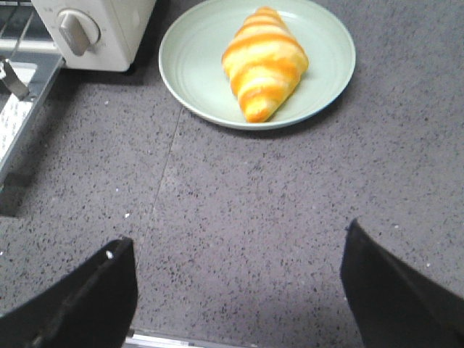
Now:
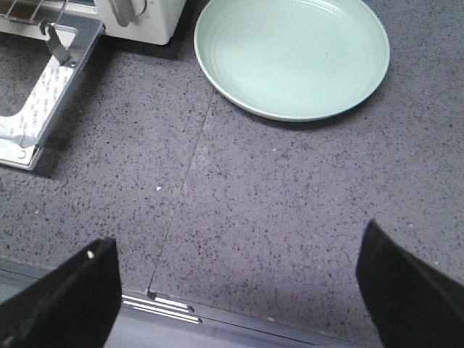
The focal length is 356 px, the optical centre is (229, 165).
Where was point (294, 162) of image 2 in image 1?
[267, 173]
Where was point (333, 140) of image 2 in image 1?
[306, 146]
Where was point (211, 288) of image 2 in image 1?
[187, 317]
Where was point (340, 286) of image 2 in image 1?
[327, 300]
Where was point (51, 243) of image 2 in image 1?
[15, 286]
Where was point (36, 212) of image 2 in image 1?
[0, 253]
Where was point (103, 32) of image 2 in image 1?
[63, 65]
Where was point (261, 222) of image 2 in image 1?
[237, 240]
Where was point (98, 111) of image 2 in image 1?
[64, 143]
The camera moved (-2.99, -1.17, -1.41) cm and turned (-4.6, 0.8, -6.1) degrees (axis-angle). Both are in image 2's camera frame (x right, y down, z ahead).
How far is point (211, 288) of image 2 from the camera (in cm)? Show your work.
In image 1: (187, 317)
Lens distortion: small
With the camera's turn undone = (187, 317) rotated by (4.6, -0.8, 6.1) degrees = (169, 279)
Parallax in x = 169 - 211 = -42 px
Pixels from centre = 169 - 229 = -60 px
Depth = (focal length * move right - pixels from centre * move ahead) / parallax = (356 * (-2.99) - (-60) * (-1.41)) / (-42) = (-1064.44 - 84.6) / (-42) = -1149.04 / (-42) = 27.4 cm
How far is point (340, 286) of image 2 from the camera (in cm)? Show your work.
In image 1: (327, 300)
Lens distortion: small
With the camera's turn undone = (327, 300) rotated by (4.6, -0.8, 6.1) degrees = (306, 277)
Parallax in x = 306 - 340 = -34 px
Pixels from centre = 306 - 229 = 77 px
Depth = (focal length * move right - pixels from centre * move ahead) / parallax = (356 * (-2.99) - 77 * (-1.41)) / (-34) = (-1064.44 - (-108.57)) / (-34) = -955.87 / (-34) = 28.1 cm
